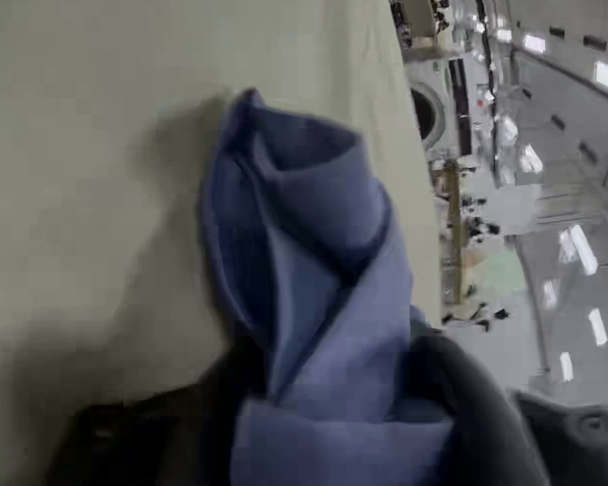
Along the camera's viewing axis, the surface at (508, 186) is 564 centimetres out.
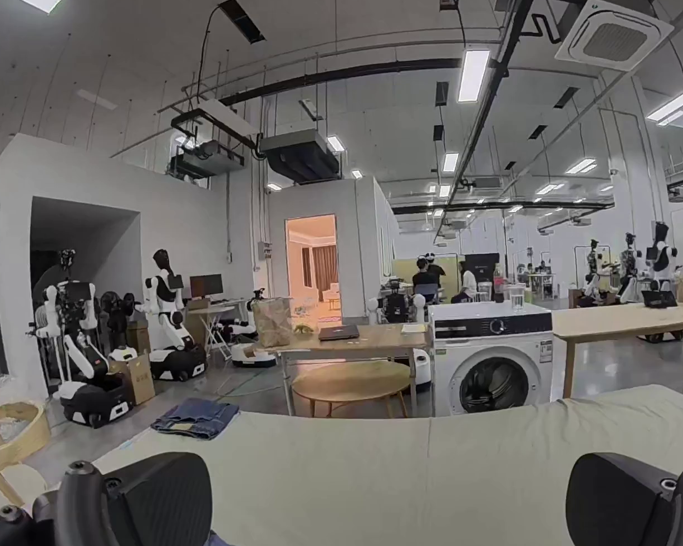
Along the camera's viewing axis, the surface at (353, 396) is 159 centimetres out.
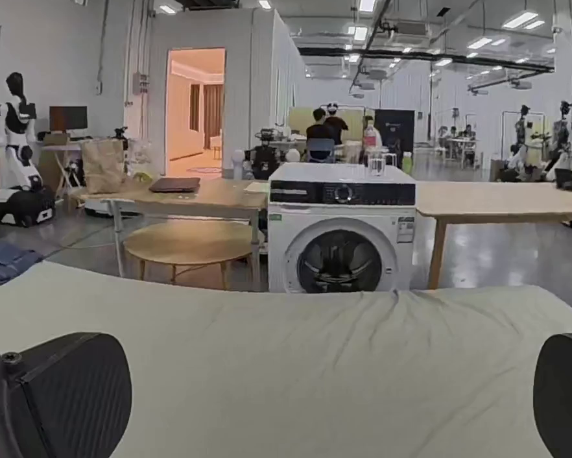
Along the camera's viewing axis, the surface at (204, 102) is 660 centimetres out.
